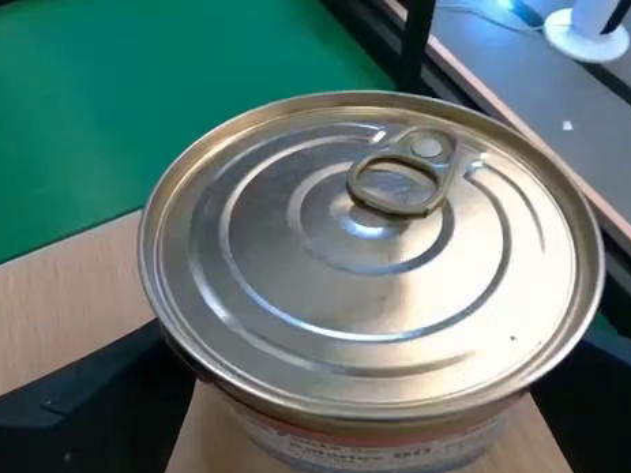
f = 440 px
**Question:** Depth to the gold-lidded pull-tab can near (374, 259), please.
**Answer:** about 8.3 cm

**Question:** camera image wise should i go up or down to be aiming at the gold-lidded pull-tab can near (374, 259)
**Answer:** up

